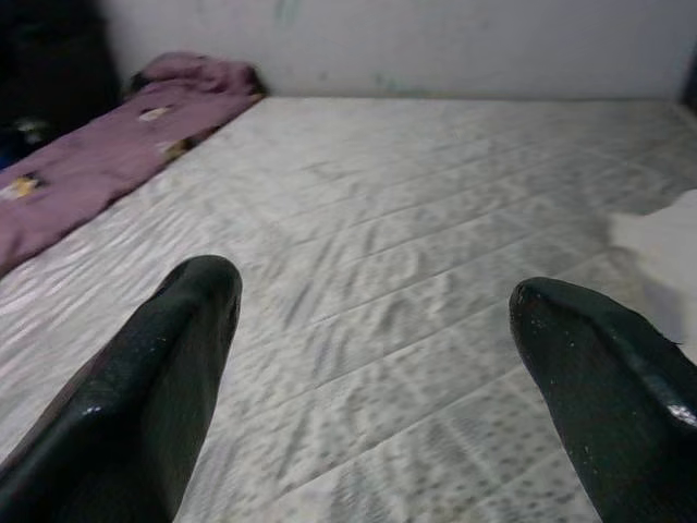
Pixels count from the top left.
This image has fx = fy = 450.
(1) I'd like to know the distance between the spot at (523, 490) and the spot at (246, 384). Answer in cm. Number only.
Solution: 32.1
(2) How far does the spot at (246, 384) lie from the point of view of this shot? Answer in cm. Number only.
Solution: 53.2
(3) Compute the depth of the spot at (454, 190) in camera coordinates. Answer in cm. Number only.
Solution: 88.2
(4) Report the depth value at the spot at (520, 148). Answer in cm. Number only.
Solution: 102.0
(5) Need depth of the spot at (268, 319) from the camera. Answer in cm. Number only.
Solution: 61.9
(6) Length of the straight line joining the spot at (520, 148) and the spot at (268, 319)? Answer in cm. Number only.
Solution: 73.6
